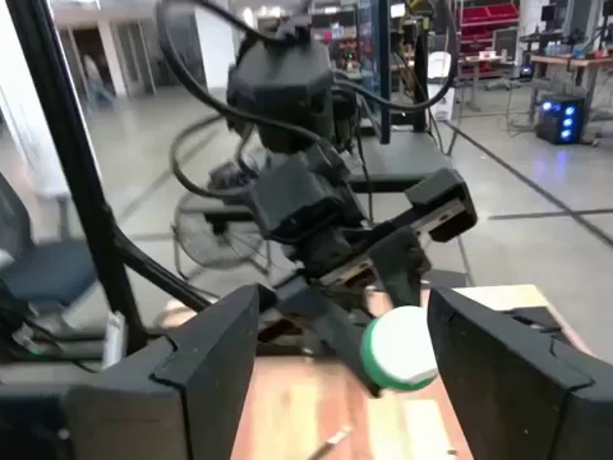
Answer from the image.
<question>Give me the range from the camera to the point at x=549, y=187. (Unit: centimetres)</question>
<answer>343.8 cm</answer>
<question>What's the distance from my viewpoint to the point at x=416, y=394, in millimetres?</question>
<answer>626 mm</answer>
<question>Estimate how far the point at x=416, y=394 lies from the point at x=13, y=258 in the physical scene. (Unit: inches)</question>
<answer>70.9 in</answer>
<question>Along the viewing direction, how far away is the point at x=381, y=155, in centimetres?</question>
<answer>126.0 cm</answer>
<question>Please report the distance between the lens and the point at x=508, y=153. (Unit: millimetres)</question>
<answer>4241 mm</answer>
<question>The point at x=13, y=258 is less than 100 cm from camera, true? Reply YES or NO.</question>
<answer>NO</answer>
